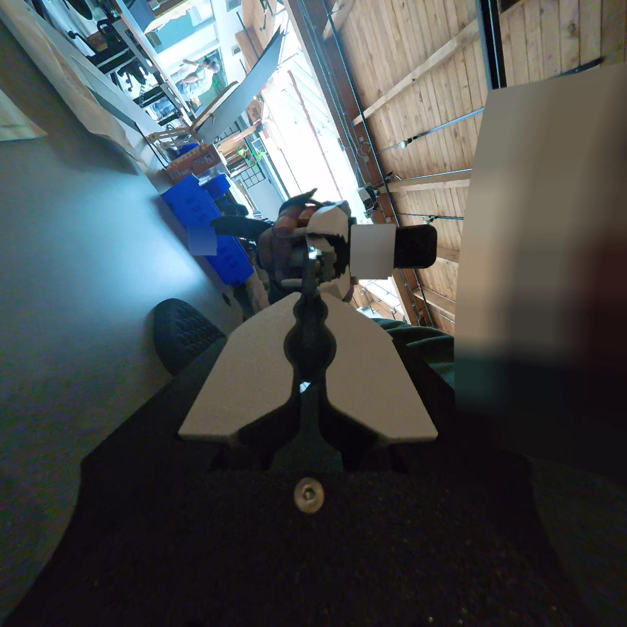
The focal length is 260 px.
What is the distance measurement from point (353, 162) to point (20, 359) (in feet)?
17.602

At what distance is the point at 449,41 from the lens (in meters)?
2.489

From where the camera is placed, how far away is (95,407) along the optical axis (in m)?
0.175

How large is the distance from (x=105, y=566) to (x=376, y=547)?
0.138 ft

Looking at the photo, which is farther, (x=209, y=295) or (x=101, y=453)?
(x=209, y=295)

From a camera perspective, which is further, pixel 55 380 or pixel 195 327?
pixel 195 327

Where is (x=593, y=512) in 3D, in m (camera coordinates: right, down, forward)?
(0.189, 0.134, 0.178)

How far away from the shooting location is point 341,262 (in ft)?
0.822

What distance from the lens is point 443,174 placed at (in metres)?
3.656

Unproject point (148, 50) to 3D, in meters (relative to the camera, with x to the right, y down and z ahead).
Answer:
(-1.582, -2.525, 2.525)

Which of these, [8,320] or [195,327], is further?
[195,327]

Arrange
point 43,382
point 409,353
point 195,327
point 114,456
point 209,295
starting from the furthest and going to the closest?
point 209,295 → point 195,327 → point 43,382 → point 409,353 → point 114,456

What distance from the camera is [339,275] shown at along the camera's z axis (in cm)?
22.0

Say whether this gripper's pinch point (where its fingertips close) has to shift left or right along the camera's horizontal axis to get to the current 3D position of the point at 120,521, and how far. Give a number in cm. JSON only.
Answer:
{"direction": "left", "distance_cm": 3.4}

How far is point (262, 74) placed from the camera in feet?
3.343

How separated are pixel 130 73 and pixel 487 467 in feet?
17.700

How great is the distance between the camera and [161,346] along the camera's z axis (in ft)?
0.877

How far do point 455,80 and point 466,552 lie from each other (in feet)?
13.224

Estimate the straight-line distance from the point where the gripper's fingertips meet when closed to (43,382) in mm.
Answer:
164

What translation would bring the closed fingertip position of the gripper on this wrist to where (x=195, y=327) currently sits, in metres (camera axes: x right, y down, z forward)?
(-0.148, 0.027, 0.189)

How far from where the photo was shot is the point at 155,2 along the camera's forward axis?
3.656 metres

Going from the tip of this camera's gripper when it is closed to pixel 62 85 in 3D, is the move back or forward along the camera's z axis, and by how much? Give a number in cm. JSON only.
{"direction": "forward", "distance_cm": 20.1}

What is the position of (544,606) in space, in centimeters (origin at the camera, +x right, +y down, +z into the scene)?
(3.3, 4.2, 3.8)

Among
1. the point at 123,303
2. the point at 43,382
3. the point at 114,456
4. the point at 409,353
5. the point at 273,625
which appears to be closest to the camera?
the point at 273,625

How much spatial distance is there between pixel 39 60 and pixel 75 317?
391 millimetres

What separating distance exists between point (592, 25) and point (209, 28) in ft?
19.540

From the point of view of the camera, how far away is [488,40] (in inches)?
76.35
